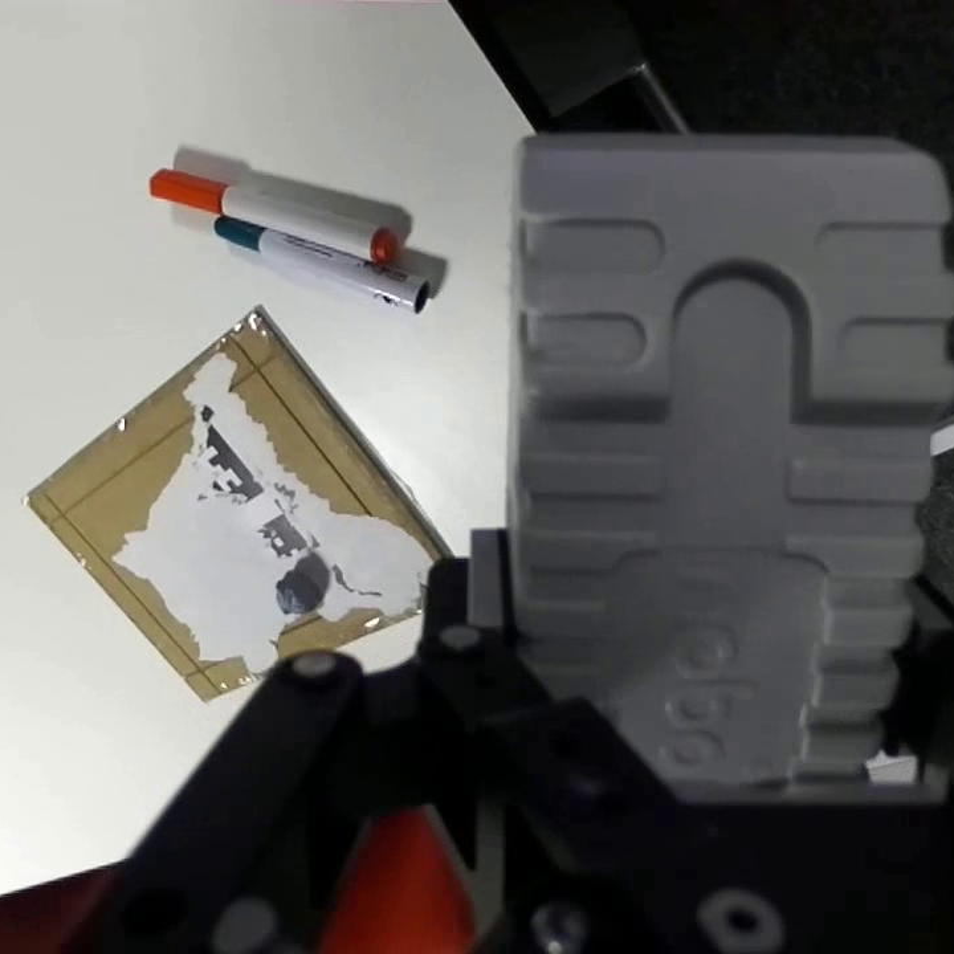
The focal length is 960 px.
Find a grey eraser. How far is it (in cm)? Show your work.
Position in the image: (732, 396)
Endpoints: (509, 458), (932, 467)
Size in pixels = sqrt((932 - 509)^2 + (467 - 458)^2) = 423 px
True size ≈ 5.6 cm
Depth = focal length * true size / size in pixels = 960 * 5.6 / 423 = 12.7 cm
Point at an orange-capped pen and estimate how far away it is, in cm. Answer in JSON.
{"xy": [294, 220], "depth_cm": 46.2}
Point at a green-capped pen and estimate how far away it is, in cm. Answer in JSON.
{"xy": [329, 266], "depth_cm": 46.4}
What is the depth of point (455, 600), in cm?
14.1
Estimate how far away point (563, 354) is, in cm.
12.5
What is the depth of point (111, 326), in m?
0.557
